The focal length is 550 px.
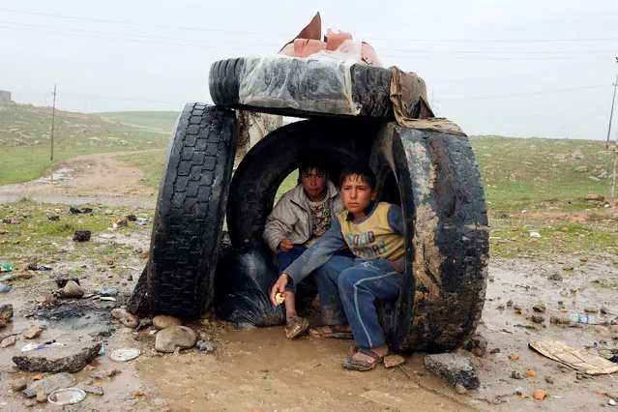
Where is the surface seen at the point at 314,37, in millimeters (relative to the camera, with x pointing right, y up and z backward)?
(47, 1369, -4422)

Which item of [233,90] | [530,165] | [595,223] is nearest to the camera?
[233,90]

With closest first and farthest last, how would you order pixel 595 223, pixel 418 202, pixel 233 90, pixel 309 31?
pixel 418 202 < pixel 233 90 < pixel 309 31 < pixel 595 223

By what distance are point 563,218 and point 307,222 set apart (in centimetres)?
820

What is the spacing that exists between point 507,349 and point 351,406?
57.2 inches

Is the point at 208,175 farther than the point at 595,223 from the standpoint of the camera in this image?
No

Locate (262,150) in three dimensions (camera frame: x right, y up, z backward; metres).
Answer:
(-0.40, 0.48, -4.67)

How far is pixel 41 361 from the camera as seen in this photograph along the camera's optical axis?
2.99m

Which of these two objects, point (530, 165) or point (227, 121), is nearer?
point (227, 121)

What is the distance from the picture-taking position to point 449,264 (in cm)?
296

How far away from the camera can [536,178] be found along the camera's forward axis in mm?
19094

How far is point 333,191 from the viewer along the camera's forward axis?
4438 mm

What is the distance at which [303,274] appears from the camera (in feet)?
12.2

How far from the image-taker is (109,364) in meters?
3.17

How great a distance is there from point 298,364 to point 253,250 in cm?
124

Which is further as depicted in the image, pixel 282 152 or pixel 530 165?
pixel 530 165

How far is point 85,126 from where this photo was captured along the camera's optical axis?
46.4 meters

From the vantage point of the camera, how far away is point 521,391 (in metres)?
3.02

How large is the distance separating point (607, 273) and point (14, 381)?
5764mm

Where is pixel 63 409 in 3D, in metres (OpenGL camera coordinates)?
(-1.18, -0.98, -2.61)

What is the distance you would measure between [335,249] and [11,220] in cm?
627

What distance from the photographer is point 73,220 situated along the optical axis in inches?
338

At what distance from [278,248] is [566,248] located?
4.83 m
